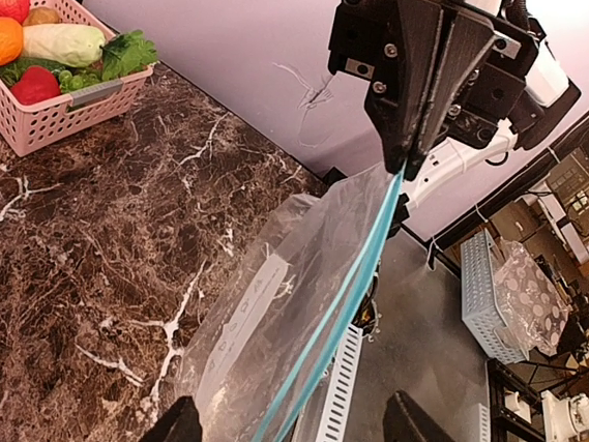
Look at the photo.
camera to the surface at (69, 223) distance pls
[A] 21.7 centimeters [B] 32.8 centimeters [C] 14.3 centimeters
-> B
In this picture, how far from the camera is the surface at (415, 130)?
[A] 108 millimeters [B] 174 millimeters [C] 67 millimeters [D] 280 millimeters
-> A
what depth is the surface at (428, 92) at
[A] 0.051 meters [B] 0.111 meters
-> B
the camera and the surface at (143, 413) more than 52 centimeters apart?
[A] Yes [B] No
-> B
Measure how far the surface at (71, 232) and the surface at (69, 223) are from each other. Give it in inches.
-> 0.5 inches
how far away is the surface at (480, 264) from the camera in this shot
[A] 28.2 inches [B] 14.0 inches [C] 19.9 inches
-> A
